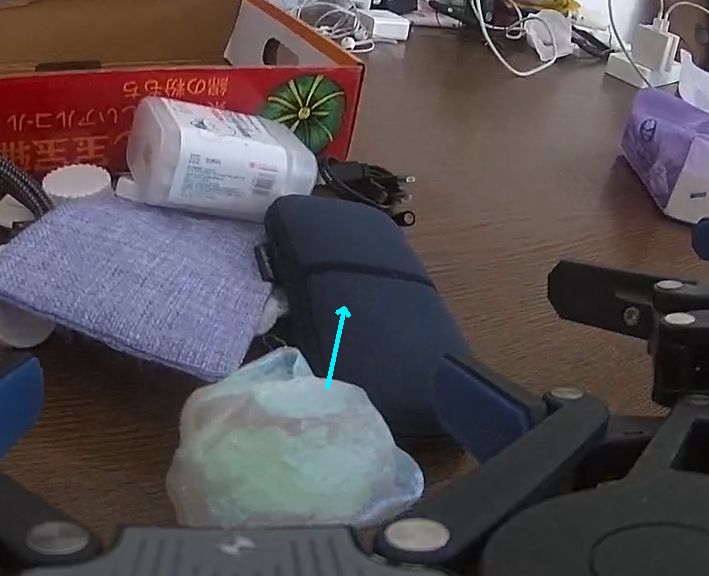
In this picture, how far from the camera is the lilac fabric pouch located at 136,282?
20.6 centimetres
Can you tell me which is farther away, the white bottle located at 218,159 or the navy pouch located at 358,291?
The white bottle
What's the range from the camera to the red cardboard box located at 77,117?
28.7 centimetres
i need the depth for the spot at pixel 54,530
6.0 centimetres
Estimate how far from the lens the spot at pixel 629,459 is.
9.2 centimetres
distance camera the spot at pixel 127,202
27.6 centimetres
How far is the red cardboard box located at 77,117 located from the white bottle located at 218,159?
8.6 centimetres
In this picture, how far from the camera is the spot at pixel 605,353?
28.8 centimetres
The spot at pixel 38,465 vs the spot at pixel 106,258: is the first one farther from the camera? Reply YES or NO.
NO
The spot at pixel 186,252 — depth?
24.1 centimetres
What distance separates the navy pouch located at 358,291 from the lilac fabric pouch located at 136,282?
8.3 centimetres
